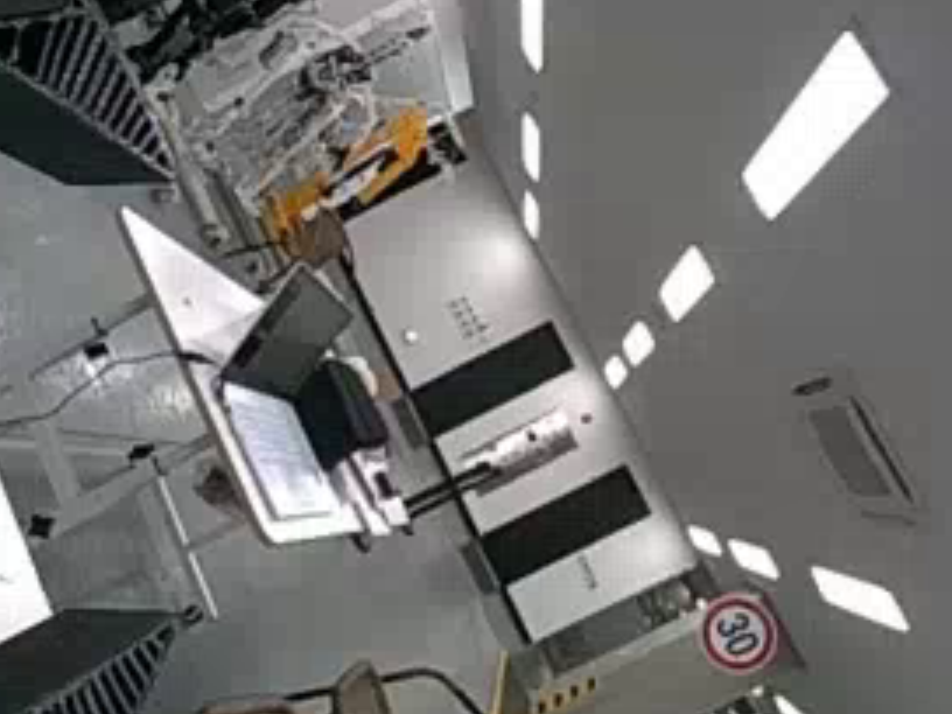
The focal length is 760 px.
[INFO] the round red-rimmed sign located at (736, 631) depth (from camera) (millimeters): 4616
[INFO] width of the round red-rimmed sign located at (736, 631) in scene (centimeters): 47.7
